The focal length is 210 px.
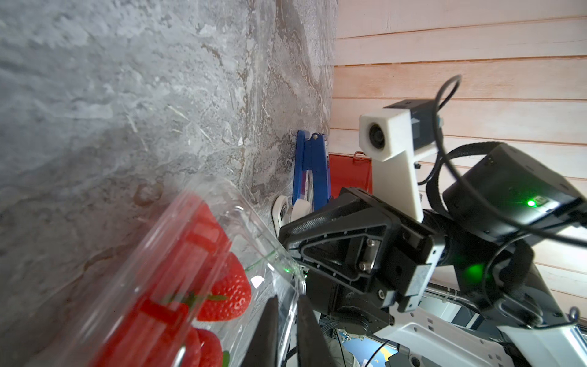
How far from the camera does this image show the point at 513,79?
1.257ft

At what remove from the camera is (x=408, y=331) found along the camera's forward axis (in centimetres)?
31.7

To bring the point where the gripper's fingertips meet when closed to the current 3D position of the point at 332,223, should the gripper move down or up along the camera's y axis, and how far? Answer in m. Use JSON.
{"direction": "up", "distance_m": 0.024}

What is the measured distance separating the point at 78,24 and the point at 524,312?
1.194 feet

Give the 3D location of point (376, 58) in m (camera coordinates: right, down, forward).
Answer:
(0.190, -0.259, 0.442)

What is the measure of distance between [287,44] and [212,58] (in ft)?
0.375

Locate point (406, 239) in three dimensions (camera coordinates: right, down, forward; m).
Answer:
(0.092, 0.037, 0.159)

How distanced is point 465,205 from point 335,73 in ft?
1.327

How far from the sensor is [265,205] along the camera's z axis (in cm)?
20.8

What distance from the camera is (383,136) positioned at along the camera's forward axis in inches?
5.86

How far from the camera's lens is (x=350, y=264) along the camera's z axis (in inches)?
6.70

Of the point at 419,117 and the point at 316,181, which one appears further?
the point at 316,181

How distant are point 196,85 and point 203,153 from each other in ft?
0.112

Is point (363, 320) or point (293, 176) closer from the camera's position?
point (293, 176)

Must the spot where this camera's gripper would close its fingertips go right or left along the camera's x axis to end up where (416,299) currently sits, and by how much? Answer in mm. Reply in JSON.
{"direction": "right", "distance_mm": 101}

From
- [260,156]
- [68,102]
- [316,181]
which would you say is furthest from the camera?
[316,181]

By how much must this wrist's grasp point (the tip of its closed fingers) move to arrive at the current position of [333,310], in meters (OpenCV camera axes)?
(0.075, 0.141, 0.247)

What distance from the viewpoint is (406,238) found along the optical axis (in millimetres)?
159

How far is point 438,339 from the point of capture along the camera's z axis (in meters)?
0.315

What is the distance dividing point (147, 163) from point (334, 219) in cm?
13.7

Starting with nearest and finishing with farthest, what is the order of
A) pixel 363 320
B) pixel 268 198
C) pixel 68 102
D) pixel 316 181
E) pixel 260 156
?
pixel 68 102, pixel 260 156, pixel 268 198, pixel 316 181, pixel 363 320

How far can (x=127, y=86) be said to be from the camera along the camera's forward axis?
80 mm

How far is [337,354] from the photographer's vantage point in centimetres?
44.7

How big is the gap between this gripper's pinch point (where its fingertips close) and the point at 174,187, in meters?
0.078

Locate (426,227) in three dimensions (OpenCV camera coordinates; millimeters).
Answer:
(104, 28, 154)

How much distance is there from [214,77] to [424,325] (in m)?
0.421
